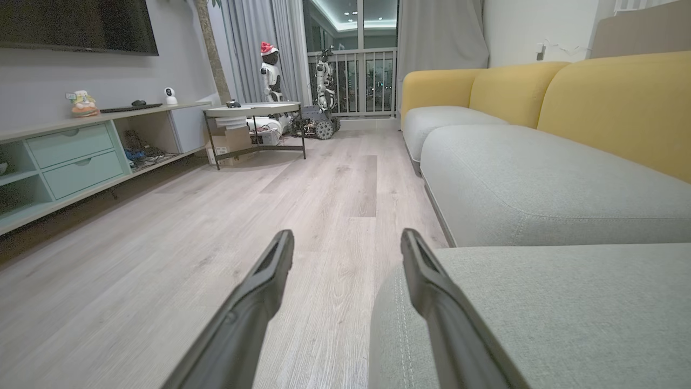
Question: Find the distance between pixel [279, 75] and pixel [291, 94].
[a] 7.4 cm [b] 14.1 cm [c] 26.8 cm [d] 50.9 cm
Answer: c

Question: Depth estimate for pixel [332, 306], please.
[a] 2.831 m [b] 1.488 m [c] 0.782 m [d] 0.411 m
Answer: c

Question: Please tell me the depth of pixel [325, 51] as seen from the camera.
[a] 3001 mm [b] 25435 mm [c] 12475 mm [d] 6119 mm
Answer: a

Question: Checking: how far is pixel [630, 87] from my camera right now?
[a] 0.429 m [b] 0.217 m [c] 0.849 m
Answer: c

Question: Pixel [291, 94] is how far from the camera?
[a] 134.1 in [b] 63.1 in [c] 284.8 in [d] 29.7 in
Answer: a

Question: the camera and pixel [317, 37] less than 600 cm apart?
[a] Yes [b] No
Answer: a

